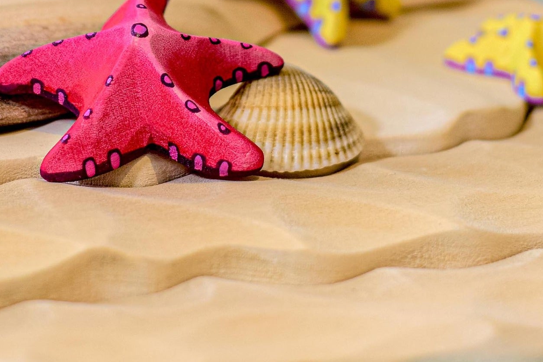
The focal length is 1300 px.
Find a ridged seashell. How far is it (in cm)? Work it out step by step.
Location: (295, 123)
Edges: (234, 93), (358, 155)
Size in the image = sqrt((358 - 234)**2 + (155 - 93)**2) = 139 px
True size ~ 3.0 cm
Depth = focal length * true size / size in the image = 1300 * 3.0 / 139 = 28.1 cm
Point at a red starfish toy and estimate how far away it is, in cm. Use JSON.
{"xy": [142, 92], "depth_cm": 26.9}
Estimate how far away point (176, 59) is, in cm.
27.5
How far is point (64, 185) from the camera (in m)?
0.27
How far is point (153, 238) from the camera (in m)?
0.26
